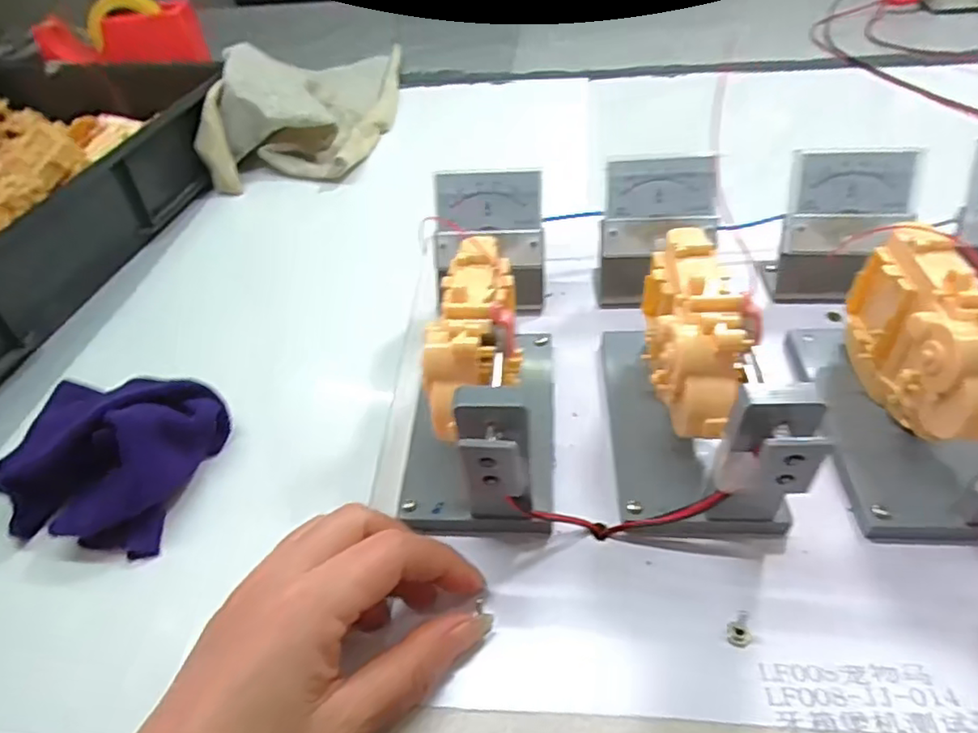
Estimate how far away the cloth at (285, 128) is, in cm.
73.7
